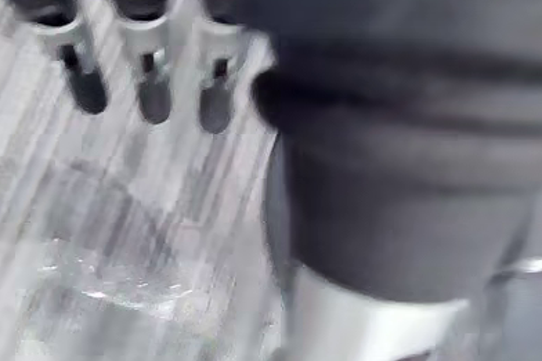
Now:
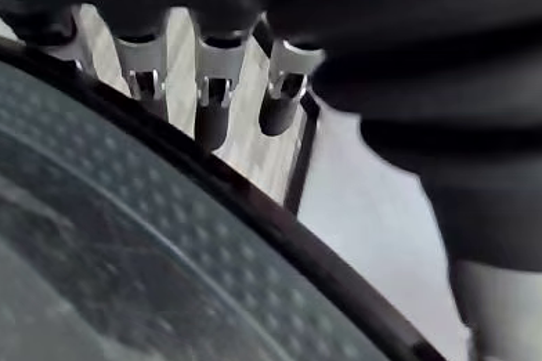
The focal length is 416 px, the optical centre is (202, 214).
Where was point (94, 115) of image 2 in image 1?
moved
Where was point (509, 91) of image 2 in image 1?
on the gripper
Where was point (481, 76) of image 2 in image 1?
on the gripper
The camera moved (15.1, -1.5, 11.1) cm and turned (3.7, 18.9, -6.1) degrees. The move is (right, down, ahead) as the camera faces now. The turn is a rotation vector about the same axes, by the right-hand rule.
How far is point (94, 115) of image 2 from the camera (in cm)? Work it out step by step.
Same point in image 1: it moved, so can't triangulate
Depth by eye ≈ 7.0 cm
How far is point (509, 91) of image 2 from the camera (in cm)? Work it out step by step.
Same point in image 1: it moves with the camera, so can't triangulate
Depth by eye ≈ 4.2 cm
